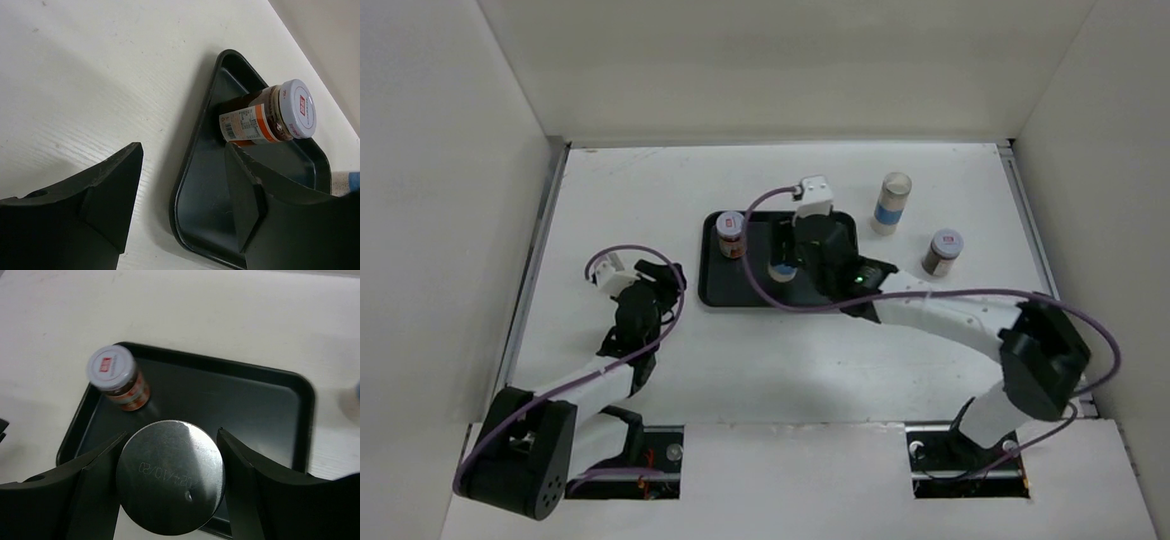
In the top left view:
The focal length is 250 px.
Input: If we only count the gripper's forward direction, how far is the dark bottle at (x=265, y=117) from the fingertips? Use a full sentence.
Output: To be level with the dark bottle at (x=265, y=117), the gripper must still advance 8.0cm.
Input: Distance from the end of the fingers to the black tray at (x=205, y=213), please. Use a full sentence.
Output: From the fingertips, the distance to the black tray at (x=205, y=213) comes to 13.8cm.
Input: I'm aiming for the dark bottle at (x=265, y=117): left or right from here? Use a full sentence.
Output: For alignment with the dark bottle at (x=265, y=117), the direction of travel is right.
